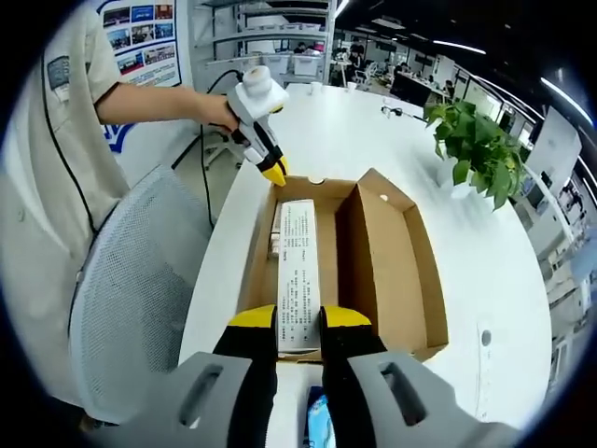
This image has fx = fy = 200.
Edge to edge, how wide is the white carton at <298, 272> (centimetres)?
2.6cm
